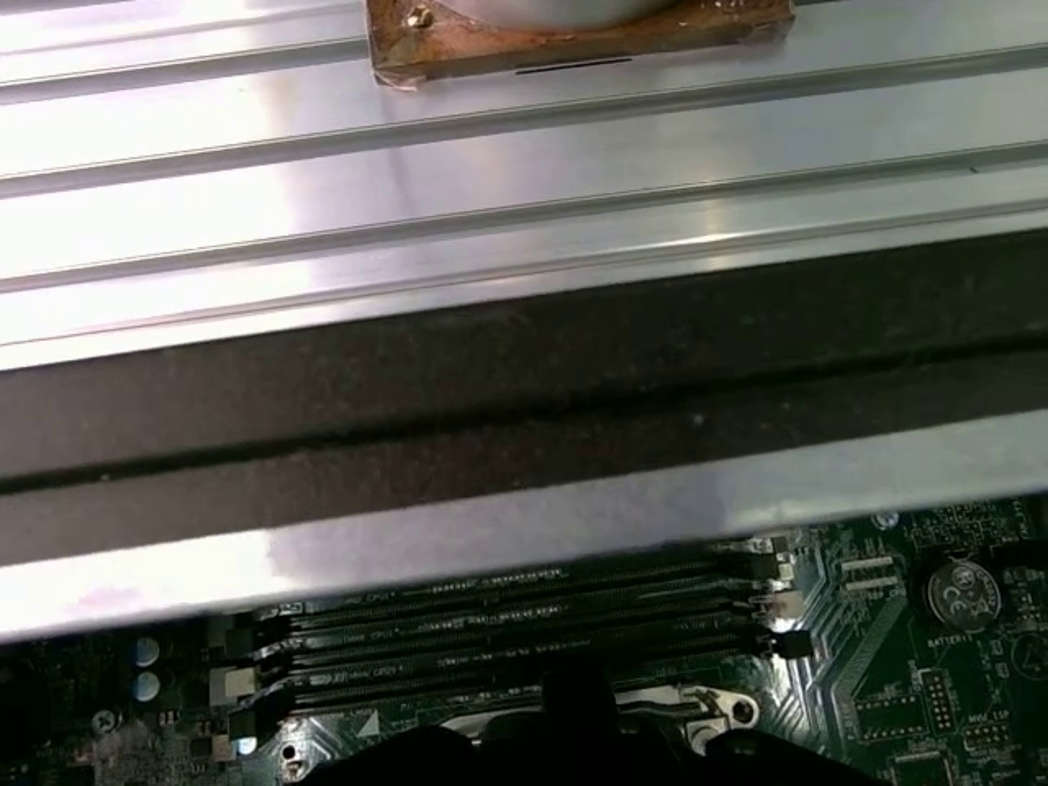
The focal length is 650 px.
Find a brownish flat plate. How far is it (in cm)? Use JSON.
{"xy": [575, 43], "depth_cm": 23.9}
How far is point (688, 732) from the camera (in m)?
0.175
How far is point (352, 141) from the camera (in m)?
0.242
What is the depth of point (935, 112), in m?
0.241
